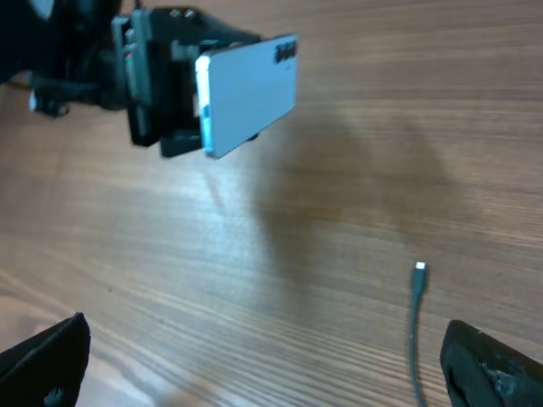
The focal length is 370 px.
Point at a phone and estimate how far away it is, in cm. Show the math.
Position in the image: (248, 72)
Edge pixels: (241, 47), (258, 132)
Span in pixels = sqrt((258 - 241)^2 + (132 - 47)^2) = 87 px
Actual span ≈ 6.8 cm
Distance = focal length * actual span / span in pixels = 370 * 6.8 / 87 = 28.9 cm
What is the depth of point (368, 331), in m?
0.376
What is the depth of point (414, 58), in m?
0.442
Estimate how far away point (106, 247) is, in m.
0.552
